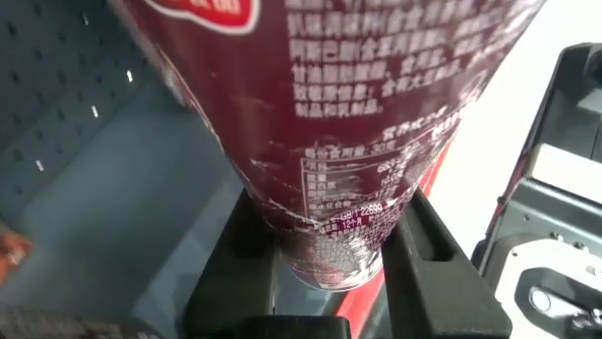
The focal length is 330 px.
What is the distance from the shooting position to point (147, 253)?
0.266 m

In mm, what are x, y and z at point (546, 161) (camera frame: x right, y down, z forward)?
(280, -9, 381)

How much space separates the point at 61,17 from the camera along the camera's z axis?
27.2 cm

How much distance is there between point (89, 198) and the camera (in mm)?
298

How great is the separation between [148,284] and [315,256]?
8.58 inches

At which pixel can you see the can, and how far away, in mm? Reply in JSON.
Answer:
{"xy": [329, 142], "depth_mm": 46}

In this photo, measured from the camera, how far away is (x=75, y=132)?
1.033 ft

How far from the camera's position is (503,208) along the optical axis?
37.9 cm

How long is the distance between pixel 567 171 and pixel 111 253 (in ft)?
1.548

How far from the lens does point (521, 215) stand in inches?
14.92

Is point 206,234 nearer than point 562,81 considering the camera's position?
Yes

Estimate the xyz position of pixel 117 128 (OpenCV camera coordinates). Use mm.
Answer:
(-188, -41, 337)

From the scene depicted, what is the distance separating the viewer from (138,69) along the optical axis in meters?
0.354

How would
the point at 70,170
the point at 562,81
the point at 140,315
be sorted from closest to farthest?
the point at 140,315 → the point at 70,170 → the point at 562,81

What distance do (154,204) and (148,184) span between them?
0.072 ft

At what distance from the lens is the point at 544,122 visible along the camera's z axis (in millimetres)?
412

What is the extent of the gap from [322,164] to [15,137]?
327mm

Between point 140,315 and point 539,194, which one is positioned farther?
point 539,194
